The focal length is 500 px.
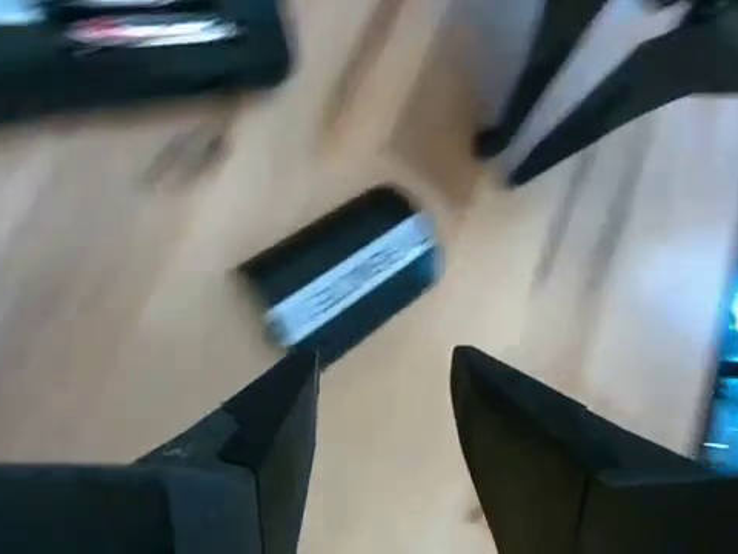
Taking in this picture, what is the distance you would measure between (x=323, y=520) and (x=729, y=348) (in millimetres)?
257

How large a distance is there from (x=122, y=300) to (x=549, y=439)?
10.9 centimetres

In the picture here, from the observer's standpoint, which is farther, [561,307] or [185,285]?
[561,307]

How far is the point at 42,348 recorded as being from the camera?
116 mm

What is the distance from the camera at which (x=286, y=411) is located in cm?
7.3

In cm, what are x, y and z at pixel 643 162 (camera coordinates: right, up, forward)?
(13.6, 5.7, 26.0)

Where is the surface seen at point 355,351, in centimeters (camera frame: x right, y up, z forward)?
(-0.5, -2.5, 16.5)

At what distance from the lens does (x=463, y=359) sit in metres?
0.10

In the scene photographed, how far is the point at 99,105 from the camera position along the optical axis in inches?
4.83

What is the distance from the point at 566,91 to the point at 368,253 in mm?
140

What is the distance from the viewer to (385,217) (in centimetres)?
15.9

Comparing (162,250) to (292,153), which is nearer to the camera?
(162,250)

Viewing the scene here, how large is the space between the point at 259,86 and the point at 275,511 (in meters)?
0.12

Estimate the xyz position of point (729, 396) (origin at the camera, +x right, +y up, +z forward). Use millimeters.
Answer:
(196, -65, 286)

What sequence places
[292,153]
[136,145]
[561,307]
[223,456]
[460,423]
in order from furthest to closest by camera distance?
[561,307] → [292,153] → [136,145] → [460,423] → [223,456]

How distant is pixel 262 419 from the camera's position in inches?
2.75

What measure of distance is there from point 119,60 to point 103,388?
8.3cm

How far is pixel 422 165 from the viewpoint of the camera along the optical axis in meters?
0.18

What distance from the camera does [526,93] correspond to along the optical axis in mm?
184

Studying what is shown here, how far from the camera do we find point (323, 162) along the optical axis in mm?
163

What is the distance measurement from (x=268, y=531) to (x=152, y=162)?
0.11 metres

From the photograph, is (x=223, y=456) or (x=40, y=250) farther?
(x=40, y=250)

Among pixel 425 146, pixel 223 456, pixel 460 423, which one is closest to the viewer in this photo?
pixel 223 456
